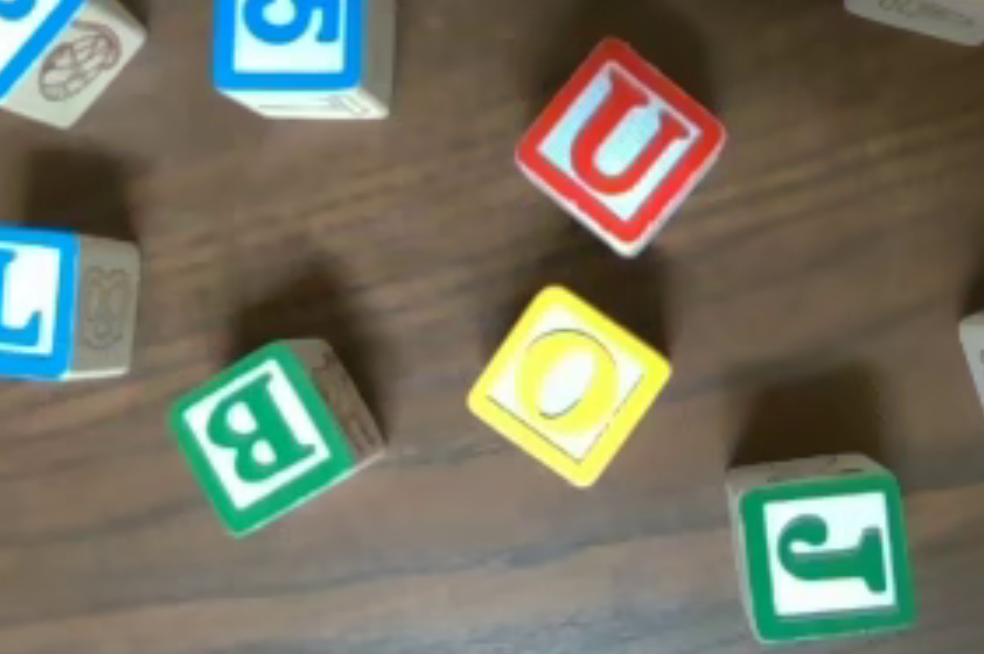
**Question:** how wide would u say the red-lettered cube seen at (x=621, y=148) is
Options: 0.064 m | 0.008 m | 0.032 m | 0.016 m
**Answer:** 0.032 m

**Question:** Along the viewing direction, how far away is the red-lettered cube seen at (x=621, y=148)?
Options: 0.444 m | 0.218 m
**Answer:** 0.218 m

